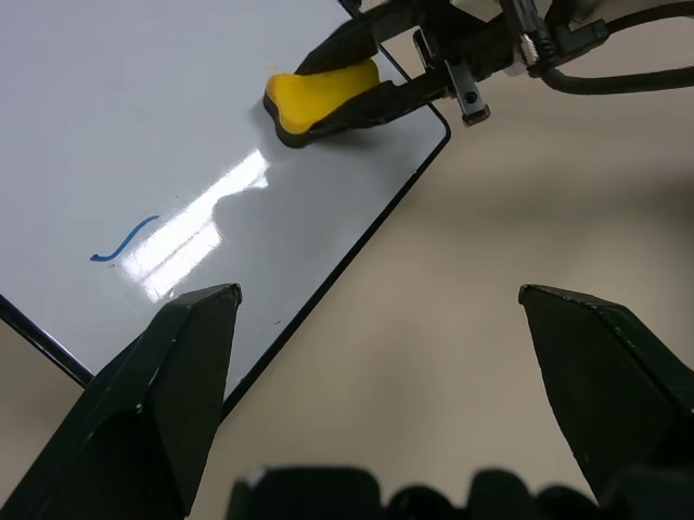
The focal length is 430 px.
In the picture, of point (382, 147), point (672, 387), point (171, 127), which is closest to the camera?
point (672, 387)

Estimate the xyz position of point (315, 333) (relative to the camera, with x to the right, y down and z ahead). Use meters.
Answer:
(-0.015, 0.034, 0.207)

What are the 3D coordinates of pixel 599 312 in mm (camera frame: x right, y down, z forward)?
(44, 9, 75)

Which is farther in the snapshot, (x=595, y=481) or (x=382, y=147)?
(x=382, y=147)

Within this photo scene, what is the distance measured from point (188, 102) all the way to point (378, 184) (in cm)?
11.3

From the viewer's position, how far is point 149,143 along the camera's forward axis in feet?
0.628

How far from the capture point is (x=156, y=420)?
0.197 feet

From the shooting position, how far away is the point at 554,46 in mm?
178

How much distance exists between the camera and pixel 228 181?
0.206 metres

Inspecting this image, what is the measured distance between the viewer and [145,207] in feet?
0.597

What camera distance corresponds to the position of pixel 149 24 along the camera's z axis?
0.212 meters

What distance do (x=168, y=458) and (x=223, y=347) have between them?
0.031 metres

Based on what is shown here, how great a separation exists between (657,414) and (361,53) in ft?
0.714

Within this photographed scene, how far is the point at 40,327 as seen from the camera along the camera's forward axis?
0.151 meters

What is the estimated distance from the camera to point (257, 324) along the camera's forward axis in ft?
0.626

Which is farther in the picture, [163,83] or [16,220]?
[163,83]

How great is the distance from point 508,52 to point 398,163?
9.6 centimetres

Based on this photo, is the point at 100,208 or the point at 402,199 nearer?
the point at 100,208

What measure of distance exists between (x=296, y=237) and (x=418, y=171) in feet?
0.349

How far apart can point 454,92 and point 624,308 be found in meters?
0.158

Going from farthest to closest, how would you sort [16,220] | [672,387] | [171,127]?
[171,127]
[16,220]
[672,387]

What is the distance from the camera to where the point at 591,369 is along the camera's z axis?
0.075 m

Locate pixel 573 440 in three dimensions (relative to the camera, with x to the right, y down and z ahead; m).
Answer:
(0.043, 0.034, 0.080)
